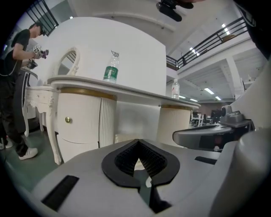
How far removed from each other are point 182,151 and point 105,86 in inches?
10.44

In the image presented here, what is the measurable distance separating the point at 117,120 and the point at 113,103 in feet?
1.526

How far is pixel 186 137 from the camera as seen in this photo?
7.2 cm

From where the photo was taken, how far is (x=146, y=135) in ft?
2.871

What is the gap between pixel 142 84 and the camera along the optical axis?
0.816 m

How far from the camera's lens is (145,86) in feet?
2.723

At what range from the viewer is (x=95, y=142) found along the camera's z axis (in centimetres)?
25.9

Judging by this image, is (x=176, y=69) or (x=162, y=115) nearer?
(x=162, y=115)

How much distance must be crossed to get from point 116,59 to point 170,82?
3.862 m

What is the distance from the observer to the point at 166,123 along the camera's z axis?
48.3 cm

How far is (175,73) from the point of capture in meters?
2.673

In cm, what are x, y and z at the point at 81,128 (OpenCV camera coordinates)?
(-23.5, 9.0, 21.9)

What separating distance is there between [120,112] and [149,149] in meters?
0.748

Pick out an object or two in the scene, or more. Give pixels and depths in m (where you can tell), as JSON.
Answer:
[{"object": "clear bottle", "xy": [175, 89]}, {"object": "green-labelled bottle", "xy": [111, 67], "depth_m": 0.342}]

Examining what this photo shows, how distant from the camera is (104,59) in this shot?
0.691 meters

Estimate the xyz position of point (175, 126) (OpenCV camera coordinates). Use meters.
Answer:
(0.301, 0.145, 0.436)

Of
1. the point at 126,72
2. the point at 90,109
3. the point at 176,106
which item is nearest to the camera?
the point at 90,109

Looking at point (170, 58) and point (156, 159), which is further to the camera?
point (170, 58)
